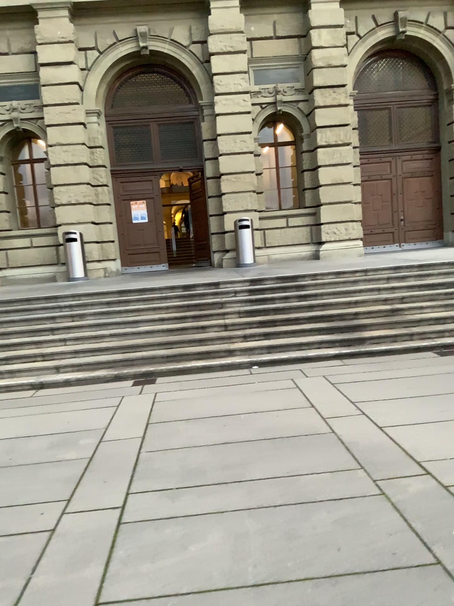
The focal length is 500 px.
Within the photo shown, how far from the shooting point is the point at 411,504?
305cm

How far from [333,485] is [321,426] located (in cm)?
112

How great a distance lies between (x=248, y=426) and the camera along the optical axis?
4.61 m

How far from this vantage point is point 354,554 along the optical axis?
2.62 meters

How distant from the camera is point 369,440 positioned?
13.4 ft

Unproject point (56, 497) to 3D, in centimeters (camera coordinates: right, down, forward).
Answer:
(-118, 140, 351)

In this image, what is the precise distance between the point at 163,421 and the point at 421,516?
263 cm

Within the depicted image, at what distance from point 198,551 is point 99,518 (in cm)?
78

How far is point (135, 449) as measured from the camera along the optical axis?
4254 millimetres

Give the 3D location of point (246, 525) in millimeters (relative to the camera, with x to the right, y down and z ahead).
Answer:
(117, 1346, 2953)

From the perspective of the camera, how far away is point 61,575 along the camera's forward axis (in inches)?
104

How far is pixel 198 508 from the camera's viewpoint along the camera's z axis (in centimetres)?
319

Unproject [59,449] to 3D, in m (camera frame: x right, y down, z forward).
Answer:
(-1.45, 1.33, 4.36)

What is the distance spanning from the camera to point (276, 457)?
154 inches

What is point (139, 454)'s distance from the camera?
4.14 meters
